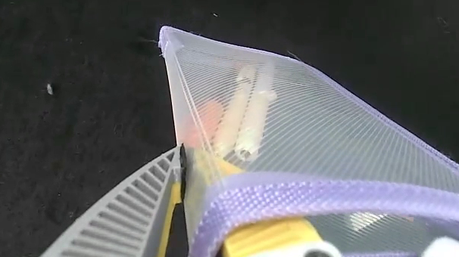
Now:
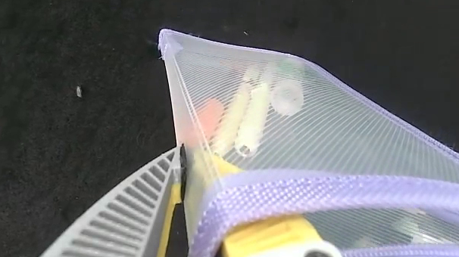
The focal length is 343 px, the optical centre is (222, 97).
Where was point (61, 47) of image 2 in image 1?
[28, 46]
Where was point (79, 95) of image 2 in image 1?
[50, 93]
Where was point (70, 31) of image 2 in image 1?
[35, 29]
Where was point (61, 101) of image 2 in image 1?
[34, 100]
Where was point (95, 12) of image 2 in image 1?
[58, 8]
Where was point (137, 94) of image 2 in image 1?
[110, 87]
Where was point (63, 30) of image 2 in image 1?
[28, 29]
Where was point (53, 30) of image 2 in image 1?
[18, 30]
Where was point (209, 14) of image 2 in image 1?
[175, 0]
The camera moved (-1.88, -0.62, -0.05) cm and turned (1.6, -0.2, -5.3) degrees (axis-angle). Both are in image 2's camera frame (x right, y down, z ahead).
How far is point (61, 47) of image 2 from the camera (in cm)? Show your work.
Same point in image 1: (28, 46)
Lens distortion: small
With the camera's turn undone = (28, 46) rotated by (-1.6, 0.2, 5.3) degrees = (35, 38)
Shift in x = 35 - 61 = -26 px
Pixels from centre = 35 - 222 = -187 px
Depth = (focal length × move right - pixels from centre × move ahead) / shift = (343 × (-1.88) - (-187) × (-0.05)) / (-26) = (-644.84 - 9.35) / (-26) = -654.19 / (-26) = 25.2 cm
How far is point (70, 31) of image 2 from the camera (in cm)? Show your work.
Same point in image 1: (35, 29)
Lens distortion: small
With the camera's turn undone = (35, 29) rotated by (-1.6, 0.2, 5.3) degrees = (44, 22)
Shift in x = 44 - 70 = -26 px
Pixels from centre = 44 - 222 = -178 px
Depth = (focal length × move right - pixels from centre × move ahead) / shift = (343 × (-1.88) - (-178) × (-0.05)) / (-26) = (-644.84 - 8.9) / (-26) = -653.74 / (-26) = 25.1 cm
